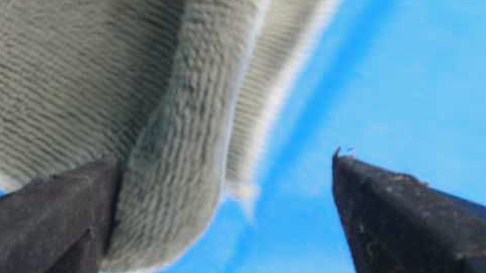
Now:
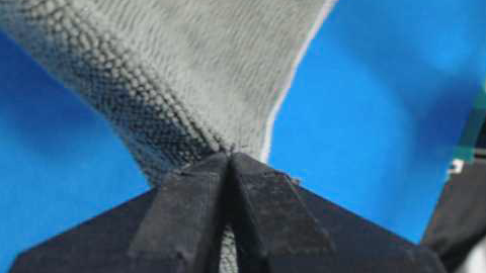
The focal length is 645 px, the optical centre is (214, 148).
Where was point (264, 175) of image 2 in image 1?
on the gripper
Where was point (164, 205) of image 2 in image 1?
on the gripper
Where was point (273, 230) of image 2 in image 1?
on the gripper
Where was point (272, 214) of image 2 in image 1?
on the gripper
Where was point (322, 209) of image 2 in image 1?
on the gripper
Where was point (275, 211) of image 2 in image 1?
on the gripper
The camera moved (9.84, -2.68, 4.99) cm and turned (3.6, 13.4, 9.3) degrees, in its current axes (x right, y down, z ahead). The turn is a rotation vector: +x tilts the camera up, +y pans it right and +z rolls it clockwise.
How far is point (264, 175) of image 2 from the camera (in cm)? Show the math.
Match in image 1: it moves with the camera, so can't triangulate
Estimated depth ≈ 12.9 cm
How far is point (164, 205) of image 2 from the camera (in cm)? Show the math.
Match in image 1: it moves with the camera, so can't triangulate
Estimated depth ≈ 10.6 cm
